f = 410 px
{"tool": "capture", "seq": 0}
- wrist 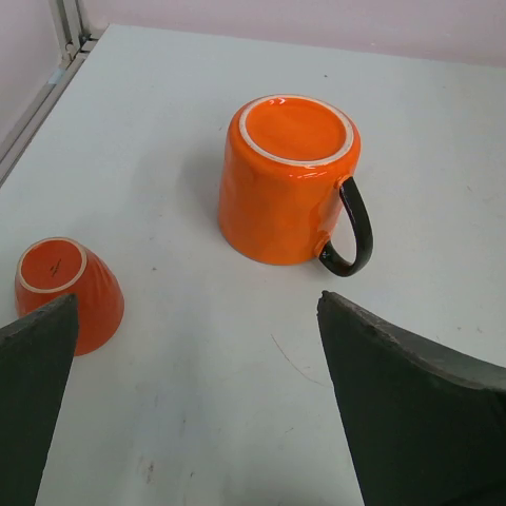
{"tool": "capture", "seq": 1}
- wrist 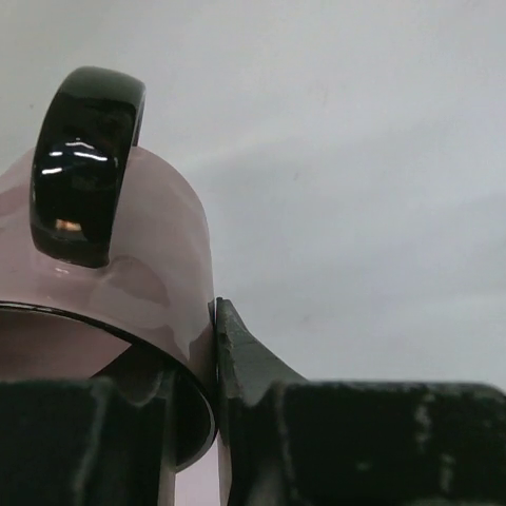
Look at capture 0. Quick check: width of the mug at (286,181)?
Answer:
approximately 8.4cm
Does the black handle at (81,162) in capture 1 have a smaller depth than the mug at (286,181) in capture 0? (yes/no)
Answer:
yes
